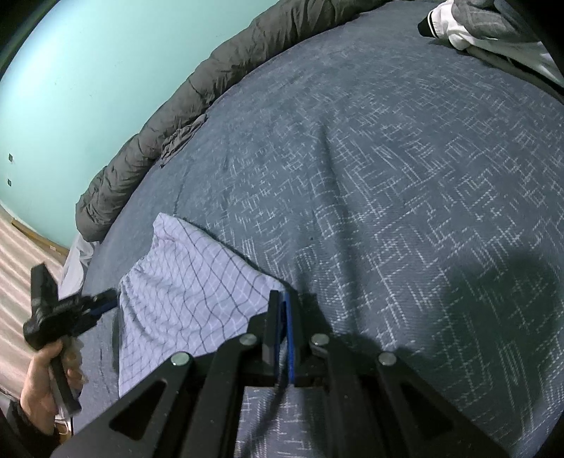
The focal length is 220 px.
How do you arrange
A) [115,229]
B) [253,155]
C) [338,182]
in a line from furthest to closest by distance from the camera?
[115,229], [253,155], [338,182]

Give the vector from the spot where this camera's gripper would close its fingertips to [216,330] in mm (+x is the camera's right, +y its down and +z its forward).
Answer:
(-45, 20, 9)

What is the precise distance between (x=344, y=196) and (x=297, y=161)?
6.8cm

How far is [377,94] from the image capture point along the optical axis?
0.163 metres

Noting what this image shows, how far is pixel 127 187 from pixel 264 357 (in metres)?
0.933

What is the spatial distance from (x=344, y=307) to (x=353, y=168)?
0.095 metres

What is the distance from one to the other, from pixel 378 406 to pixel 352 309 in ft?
0.173

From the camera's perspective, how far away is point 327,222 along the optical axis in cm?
13.4

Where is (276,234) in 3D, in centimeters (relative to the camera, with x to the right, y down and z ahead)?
(-0.3, -0.9, 15.9)

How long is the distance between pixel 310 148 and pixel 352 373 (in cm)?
17.5

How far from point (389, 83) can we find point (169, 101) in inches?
31.28

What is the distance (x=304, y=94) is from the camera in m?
0.248

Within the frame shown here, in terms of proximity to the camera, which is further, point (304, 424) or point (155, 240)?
point (155, 240)

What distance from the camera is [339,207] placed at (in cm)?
13.4

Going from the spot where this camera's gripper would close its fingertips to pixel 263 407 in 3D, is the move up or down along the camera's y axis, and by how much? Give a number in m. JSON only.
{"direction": "down", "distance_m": 0.055}

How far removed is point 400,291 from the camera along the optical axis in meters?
0.091

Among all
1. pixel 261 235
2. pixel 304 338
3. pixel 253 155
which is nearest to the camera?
pixel 304 338

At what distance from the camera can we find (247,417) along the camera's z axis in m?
0.102

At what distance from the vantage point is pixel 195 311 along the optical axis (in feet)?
0.515

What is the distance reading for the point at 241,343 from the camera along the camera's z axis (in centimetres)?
7.8

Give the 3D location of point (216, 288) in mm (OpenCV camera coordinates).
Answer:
(-48, 31, 156)

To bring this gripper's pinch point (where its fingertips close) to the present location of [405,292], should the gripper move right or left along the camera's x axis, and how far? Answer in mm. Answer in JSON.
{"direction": "right", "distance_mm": 56}

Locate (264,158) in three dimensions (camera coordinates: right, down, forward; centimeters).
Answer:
(-1.8, -9.3, 21.8)

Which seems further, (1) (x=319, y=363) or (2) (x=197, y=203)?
(2) (x=197, y=203)

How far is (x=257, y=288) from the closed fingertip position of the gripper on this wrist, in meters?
0.021

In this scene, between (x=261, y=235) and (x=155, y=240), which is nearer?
(x=261, y=235)

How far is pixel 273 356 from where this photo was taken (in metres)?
0.075
